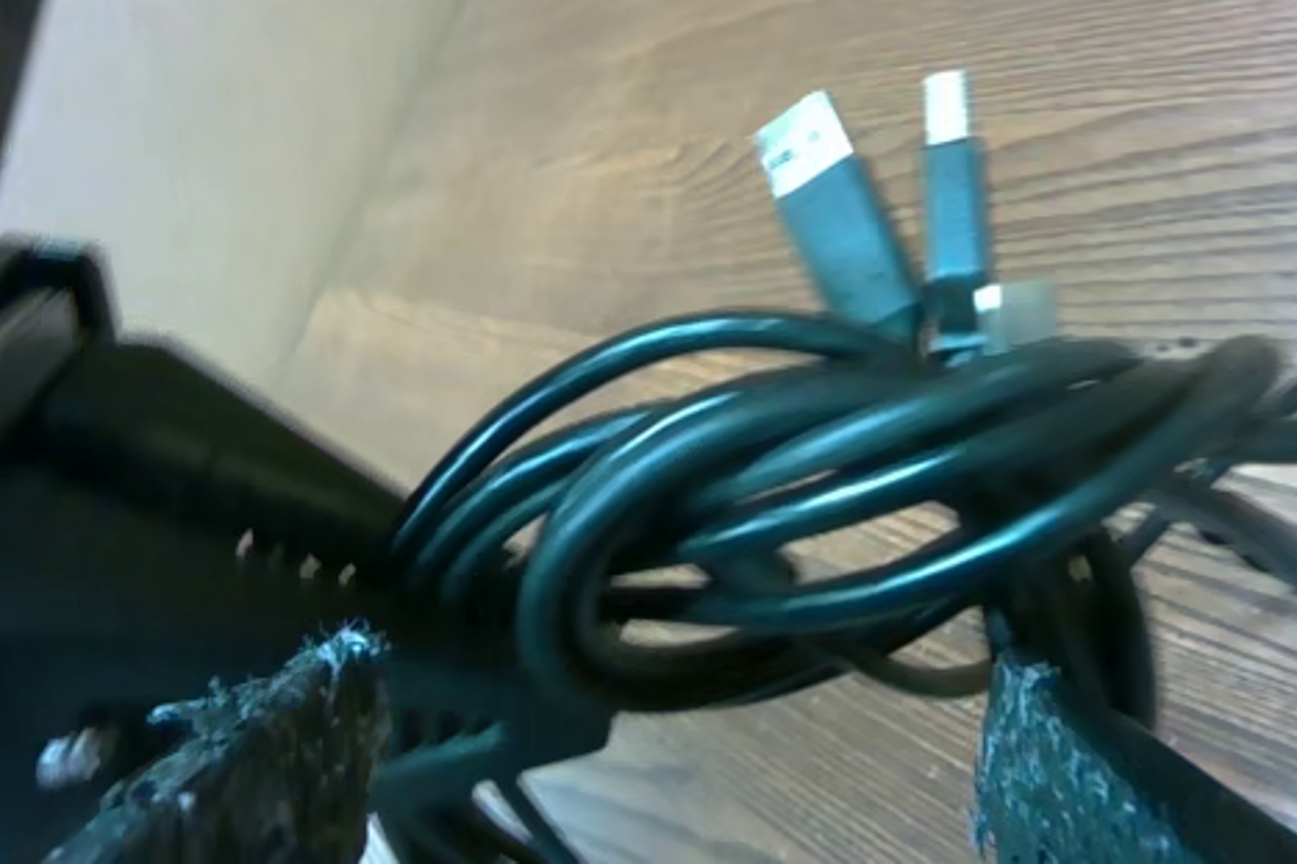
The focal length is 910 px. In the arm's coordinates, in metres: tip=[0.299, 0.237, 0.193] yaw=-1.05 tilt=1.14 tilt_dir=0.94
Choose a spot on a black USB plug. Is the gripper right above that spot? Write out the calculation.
Black USB plug: pixel (826, 198)
Where the gripper would land: (775, 711)
Error right in the image ≈ 0.015 m
Error up in the image ≈ 0.068 m
Image right, in the arm's axes = (cos(yaw), sin(yaw)) = (cos(-1.05), sin(-1.05)) = (0.498, -0.867)
Image up, in the arm's axes = (-sin(yaw), cos(yaw)) = (0.867, 0.498)
Move = error right · image right + error up · image up = 0.015 · (0.498, -0.867) + 0.068 · (0.867, 0.498) = (0.066, 0.021) m
Target = tip + move = (0.299, 0.237) + (0.066, 0.021) = (0.365, 0.258) m
Length of the move = √(0.066² + 0.021²) = 0.069 m
Lined up (within 0.02 m)? 0.069 ≥ 0.02, so no
